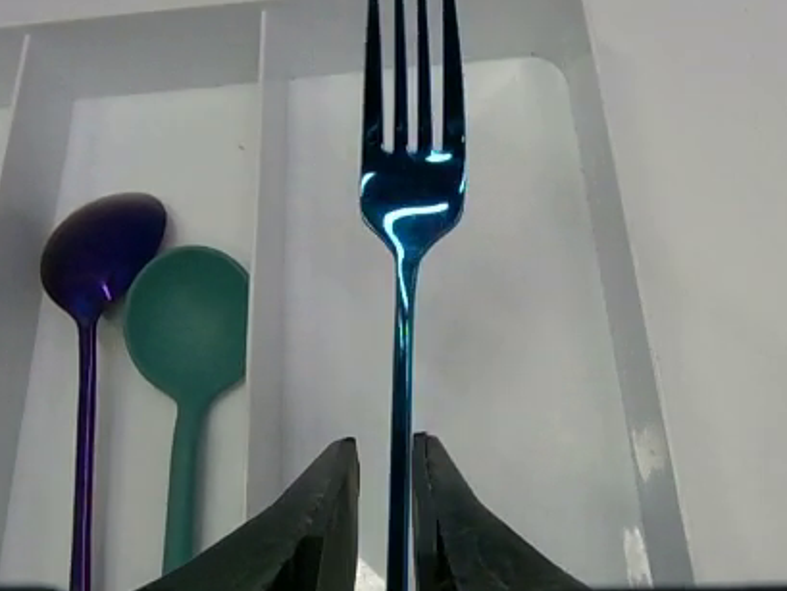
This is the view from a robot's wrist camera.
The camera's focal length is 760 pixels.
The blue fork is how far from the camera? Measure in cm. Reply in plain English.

16.0 centimeters, roughly.

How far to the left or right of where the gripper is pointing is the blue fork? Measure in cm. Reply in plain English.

Just about 0.5 centimeters right.

